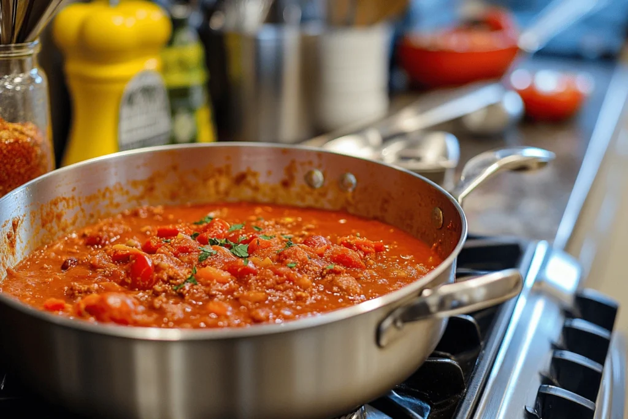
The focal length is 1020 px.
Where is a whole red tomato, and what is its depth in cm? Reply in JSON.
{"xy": [551, 93], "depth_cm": 127.6}
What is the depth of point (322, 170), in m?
0.792
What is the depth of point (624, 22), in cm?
174.7
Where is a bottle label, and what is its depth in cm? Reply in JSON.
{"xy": [145, 112], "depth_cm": 93.1}
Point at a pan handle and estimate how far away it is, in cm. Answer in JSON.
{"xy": [452, 302], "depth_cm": 56.1}
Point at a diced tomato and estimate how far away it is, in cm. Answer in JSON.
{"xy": [108, 307], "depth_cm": 59.8}
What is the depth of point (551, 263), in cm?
80.4
